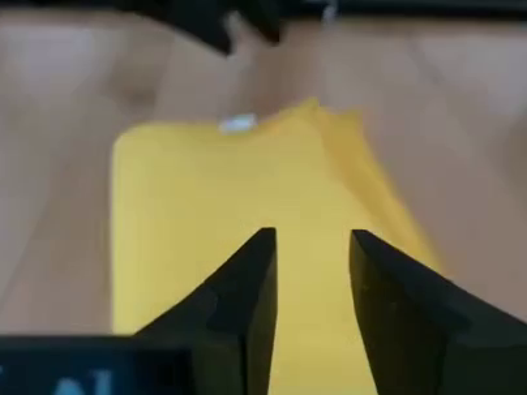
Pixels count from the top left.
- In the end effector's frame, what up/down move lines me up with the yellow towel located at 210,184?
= down 34 millimeters
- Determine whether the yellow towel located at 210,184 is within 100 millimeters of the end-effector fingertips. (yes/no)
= no
